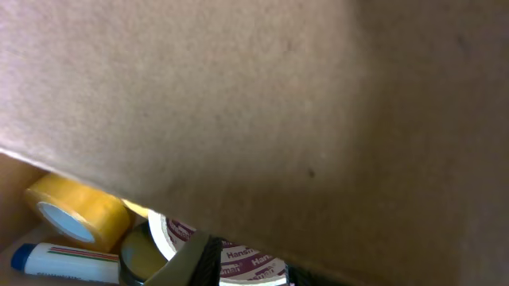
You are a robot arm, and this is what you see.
If the picture were rotated 90 degrees clockwise, would the white tape roll seen at (250, 268) appear above or below the yellow tape roll seen at (85, 213)?

below

Should I advise someone starting from the yellow tape roll seen at (85, 213) to search to the left in the image for the white tape roll seen at (250, 268)?

no

